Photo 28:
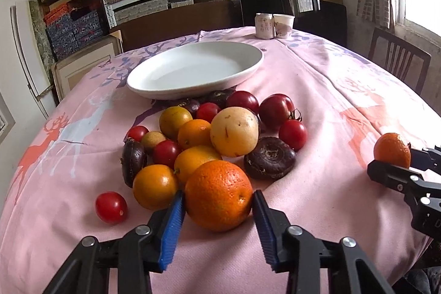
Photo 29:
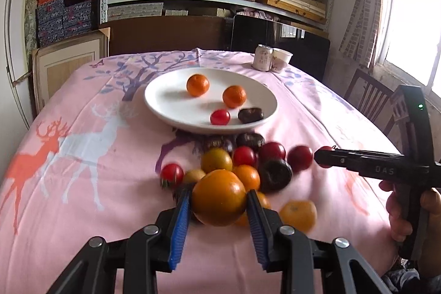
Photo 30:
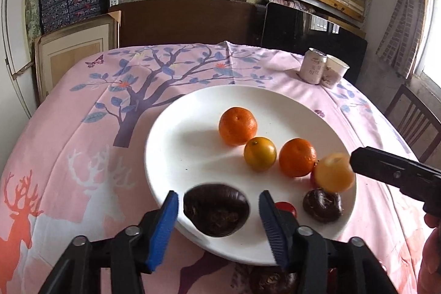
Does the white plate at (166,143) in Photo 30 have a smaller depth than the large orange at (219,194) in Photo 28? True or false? False.
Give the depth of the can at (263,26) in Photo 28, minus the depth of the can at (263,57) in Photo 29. -0.083 meters.
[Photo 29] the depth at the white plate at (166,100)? About 0.350 meters.
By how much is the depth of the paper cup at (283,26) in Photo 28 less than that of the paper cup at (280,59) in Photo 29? 0.095 meters.
